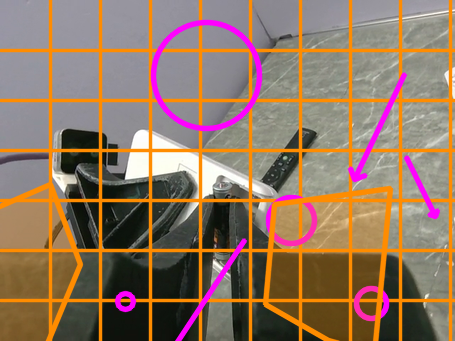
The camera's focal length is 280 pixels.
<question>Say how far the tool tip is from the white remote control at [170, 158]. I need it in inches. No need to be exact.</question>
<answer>2 in</answer>
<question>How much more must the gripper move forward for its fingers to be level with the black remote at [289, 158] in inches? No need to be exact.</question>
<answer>10 in</answer>
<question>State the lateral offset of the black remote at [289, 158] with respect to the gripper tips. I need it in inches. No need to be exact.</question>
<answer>right by 4 in</answer>
